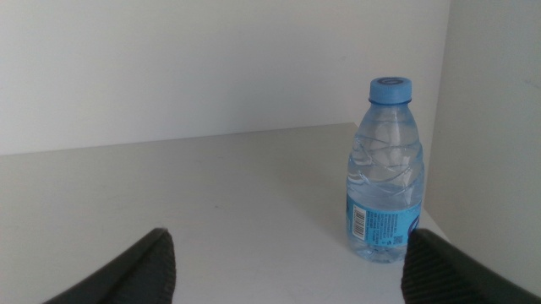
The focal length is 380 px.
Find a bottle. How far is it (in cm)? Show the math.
Pixel: (385, 165)
Opposite edges: (385, 77), (385, 262)
Size in the image = 262 - 77 = 185 px
Actual size ~ 16.4 cm
Depth = focal length * actual size / size in the image = 380 * 16.4 / 185 = 33.7 cm
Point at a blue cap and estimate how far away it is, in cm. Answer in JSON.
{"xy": [390, 88], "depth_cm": 29.9}
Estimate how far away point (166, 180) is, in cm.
51.1
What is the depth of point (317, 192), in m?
0.467
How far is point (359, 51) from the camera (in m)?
0.607
